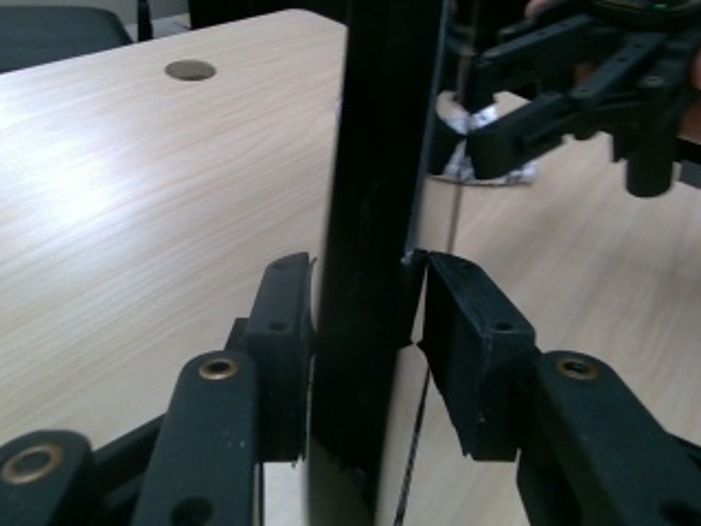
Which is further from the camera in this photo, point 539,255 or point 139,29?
point 139,29

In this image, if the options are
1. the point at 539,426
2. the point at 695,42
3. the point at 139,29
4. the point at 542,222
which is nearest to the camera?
the point at 539,426

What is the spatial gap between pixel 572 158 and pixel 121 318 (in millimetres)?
405

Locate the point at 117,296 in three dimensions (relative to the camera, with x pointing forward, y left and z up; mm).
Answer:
(253, 128, -19)

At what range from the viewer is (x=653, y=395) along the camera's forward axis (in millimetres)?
266

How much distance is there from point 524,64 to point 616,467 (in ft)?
0.721

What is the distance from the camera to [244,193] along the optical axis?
1.101ft

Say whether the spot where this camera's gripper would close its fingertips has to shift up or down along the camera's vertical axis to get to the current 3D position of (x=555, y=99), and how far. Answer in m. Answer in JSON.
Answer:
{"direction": "up", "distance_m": 0.068}

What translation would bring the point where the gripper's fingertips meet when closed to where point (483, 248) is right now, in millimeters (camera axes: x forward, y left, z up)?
(222, -88, 12)

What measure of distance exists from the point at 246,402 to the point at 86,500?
0.021m

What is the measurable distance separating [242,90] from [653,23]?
1.118 ft

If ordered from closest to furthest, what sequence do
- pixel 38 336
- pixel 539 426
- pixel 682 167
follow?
1. pixel 539 426
2. pixel 38 336
3. pixel 682 167

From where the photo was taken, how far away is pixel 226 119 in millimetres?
407

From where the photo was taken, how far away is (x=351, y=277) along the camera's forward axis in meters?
0.081

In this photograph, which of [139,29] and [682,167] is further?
[139,29]

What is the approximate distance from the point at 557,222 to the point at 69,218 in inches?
13.59

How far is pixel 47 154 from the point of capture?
333 mm

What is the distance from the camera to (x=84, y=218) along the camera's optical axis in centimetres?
29.3

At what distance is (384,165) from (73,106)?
405mm

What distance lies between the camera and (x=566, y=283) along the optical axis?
0.321 meters

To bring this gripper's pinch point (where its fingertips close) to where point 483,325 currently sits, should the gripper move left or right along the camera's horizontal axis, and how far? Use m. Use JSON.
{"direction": "right", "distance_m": 0.018}

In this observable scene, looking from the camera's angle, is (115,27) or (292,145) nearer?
(292,145)

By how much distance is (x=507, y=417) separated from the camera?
0.077m

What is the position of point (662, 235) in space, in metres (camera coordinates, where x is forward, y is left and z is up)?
(0.379, -0.240, 0.021)

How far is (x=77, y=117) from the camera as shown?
37.5 centimetres

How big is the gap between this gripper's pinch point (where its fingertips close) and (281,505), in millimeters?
131

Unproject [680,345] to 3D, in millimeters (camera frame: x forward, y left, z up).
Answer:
(297, -198, -50)
